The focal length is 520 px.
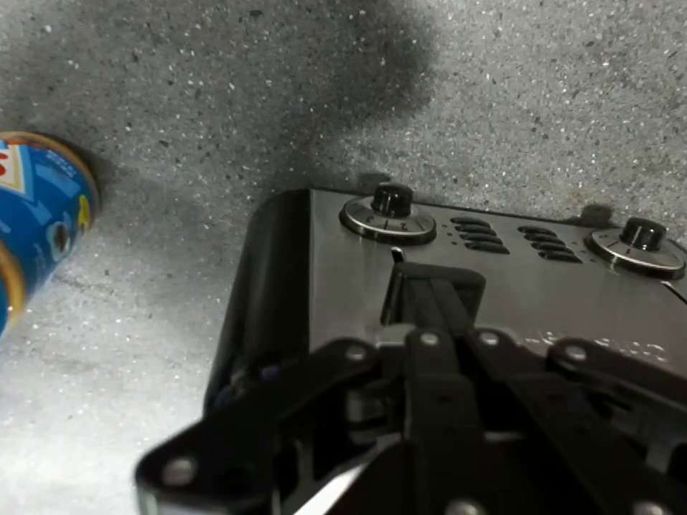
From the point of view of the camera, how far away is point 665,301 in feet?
0.82

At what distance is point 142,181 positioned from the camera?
11.79 inches

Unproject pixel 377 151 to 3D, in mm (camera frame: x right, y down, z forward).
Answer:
(19, -60, 300)

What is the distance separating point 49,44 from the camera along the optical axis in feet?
0.86

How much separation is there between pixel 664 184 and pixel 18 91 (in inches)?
14.68

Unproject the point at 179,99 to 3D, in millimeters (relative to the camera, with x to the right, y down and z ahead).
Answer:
(-88, -85, 279)

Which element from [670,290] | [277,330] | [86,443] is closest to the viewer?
[277,330]

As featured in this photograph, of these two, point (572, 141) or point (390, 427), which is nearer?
point (390, 427)

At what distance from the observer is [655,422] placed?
0.11 metres

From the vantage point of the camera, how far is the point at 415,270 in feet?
0.59

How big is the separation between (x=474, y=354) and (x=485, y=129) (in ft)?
0.67

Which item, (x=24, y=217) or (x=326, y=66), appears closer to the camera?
(x=24, y=217)

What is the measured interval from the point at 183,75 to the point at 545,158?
0.683 feet

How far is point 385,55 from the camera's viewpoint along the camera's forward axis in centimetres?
27.5

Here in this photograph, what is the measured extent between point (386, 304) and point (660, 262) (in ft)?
0.57

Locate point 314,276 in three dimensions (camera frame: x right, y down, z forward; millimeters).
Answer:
(-12, 8, 207)

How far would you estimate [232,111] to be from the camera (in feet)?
0.93

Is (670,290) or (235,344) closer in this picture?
(235,344)

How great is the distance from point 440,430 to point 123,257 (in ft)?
0.92

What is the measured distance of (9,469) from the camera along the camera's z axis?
408 millimetres

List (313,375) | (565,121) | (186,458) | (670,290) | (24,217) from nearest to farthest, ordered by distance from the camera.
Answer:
(186,458) < (313,375) < (24,217) < (670,290) < (565,121)

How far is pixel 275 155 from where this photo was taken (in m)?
0.30

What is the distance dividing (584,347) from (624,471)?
0.05m
